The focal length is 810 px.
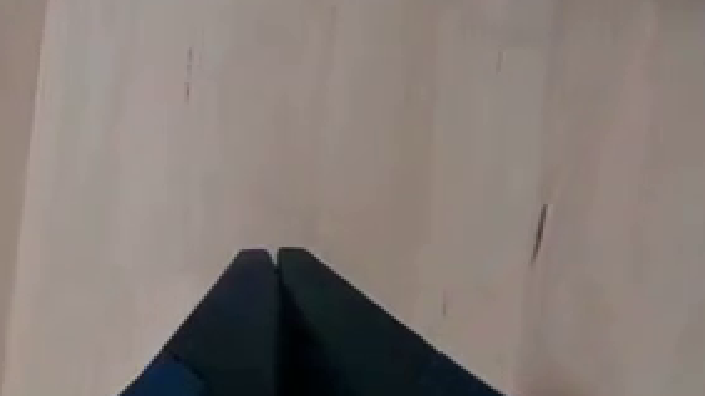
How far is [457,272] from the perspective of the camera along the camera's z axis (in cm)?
37.8

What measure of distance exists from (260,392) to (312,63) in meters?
0.318

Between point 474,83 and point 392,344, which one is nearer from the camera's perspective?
point 392,344

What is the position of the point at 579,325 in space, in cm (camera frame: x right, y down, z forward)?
(9.5, 5.4, 38.0)

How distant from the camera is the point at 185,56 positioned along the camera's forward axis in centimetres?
37.3

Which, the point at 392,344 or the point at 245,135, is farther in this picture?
the point at 245,135

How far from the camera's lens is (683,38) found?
0.382m

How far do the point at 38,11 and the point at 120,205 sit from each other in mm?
105

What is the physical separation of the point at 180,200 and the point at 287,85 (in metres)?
0.073

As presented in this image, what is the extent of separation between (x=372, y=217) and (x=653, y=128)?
0.418 feet

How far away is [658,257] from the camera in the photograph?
0.381 m

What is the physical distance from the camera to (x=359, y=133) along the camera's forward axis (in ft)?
1.234

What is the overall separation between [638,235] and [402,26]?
0.449 ft

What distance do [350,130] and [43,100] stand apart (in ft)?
0.485

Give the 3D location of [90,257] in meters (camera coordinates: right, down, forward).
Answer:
(-0.124, 0.029, 0.371)

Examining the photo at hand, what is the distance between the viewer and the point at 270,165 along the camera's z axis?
374 millimetres

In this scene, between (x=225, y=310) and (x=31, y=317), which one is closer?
(x=225, y=310)

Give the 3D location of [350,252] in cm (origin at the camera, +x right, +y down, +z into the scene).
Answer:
(-0.3, 2.4, 37.6)

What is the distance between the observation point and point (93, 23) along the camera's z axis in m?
0.371

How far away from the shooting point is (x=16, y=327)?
0.369 m

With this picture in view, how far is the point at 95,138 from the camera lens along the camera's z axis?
37.1 centimetres
